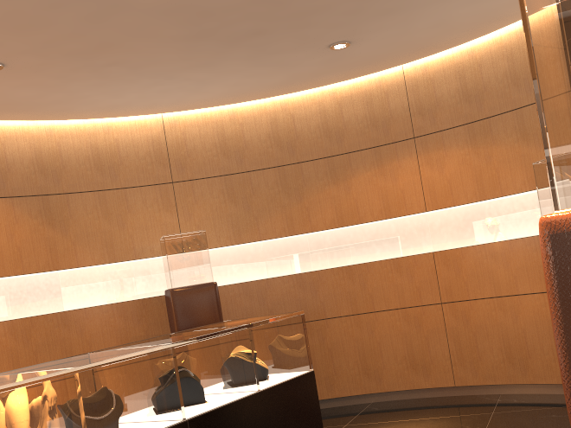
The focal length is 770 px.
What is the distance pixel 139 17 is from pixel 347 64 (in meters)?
2.57

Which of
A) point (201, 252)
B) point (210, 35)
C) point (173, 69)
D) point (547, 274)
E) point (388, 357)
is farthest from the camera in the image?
point (388, 357)

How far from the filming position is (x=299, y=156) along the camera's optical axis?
811 centimetres

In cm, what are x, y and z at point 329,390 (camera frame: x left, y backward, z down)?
(-46, -793, 185)

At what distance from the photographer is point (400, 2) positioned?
5.75 m

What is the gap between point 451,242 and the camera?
747 centimetres

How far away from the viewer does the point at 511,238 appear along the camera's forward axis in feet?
23.1

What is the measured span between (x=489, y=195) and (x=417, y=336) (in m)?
1.59

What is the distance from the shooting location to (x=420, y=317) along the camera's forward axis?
764 cm

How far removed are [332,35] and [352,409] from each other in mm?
3714

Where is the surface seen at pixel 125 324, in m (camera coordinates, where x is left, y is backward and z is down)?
(1.62, -7.73, 1.12)

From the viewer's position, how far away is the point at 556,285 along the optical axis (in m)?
1.42

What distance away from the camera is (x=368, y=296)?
7.86 m

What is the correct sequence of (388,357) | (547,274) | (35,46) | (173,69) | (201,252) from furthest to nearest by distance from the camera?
(388,357) > (201,252) > (173,69) > (35,46) > (547,274)

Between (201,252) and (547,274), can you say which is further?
(201,252)

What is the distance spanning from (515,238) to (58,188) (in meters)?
4.41

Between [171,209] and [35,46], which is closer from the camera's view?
[35,46]

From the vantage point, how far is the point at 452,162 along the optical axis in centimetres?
743

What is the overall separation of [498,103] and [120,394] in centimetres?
495

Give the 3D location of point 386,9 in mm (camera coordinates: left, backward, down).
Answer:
(-758, -5848, -1536)

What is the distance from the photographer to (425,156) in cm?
760

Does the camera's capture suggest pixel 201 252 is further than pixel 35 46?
Yes

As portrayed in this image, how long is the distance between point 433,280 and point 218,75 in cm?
287
